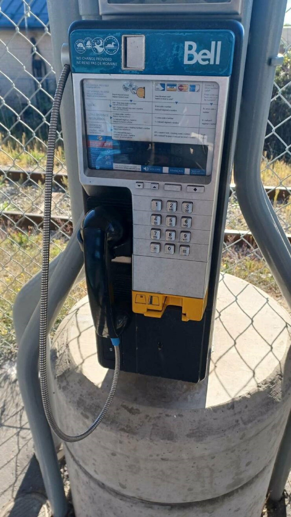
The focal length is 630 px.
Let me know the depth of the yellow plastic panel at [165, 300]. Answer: I'd say 988 mm.
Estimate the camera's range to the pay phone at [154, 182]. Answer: Its depth is about 883 mm.
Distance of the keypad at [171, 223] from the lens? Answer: About 900 mm.
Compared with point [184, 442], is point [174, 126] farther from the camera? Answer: no
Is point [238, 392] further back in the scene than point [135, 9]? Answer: yes
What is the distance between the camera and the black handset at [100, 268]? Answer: 928 mm from the camera.
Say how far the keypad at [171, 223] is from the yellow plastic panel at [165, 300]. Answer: It comes to 146 mm.
